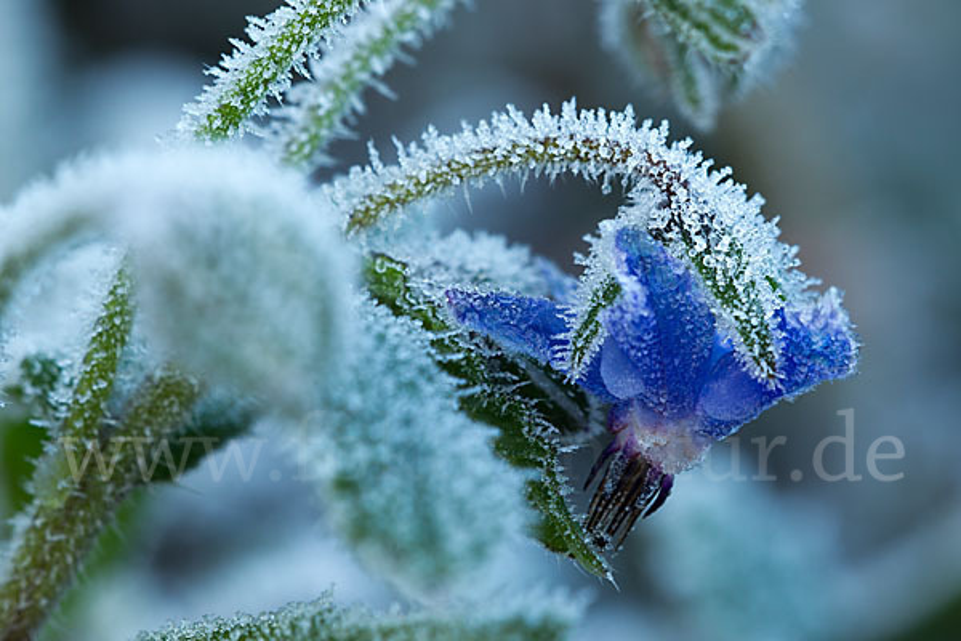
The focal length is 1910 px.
To pick up the blue borage flower located at [662, 367], how wide is it across?
Answer: 23 mm.
the blue petal located at [660, 324], width
Answer: 6 mm.
distance camera the blue petal located at [660, 324]
Answer: 110 mm.
distance camera the black stamen cone located at [623, 497]
Answer: 116 mm.
